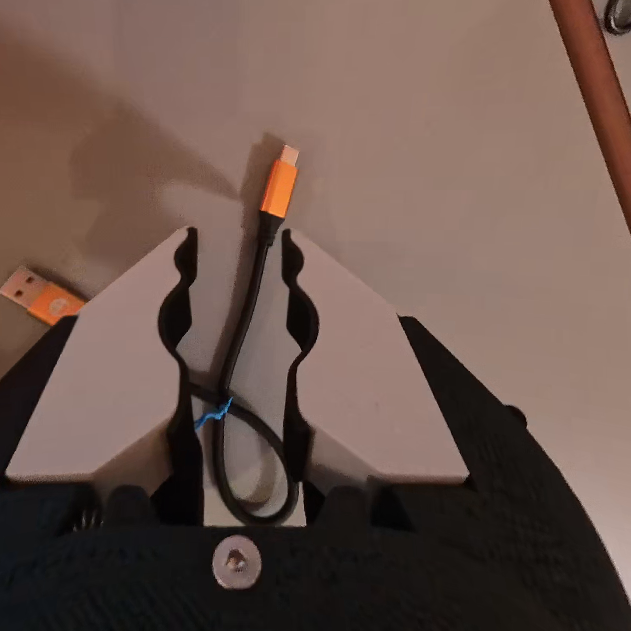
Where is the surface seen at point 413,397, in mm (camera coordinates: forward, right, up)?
(82, 16, -14)

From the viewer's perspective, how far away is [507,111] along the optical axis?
194mm

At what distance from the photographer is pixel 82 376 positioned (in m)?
0.07

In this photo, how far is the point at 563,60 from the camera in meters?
0.20

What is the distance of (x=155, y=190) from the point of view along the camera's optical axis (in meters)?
0.15

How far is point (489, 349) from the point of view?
207 mm

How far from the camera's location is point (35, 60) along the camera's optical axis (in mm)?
131

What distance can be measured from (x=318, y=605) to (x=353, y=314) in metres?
0.06

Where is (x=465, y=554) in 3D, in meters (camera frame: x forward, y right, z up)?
(0.063, 0.018, -0.030)

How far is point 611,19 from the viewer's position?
0.20m

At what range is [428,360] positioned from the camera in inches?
3.55

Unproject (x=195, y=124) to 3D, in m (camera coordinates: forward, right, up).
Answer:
(0.153, -0.048, 0.076)

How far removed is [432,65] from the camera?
0.593 ft
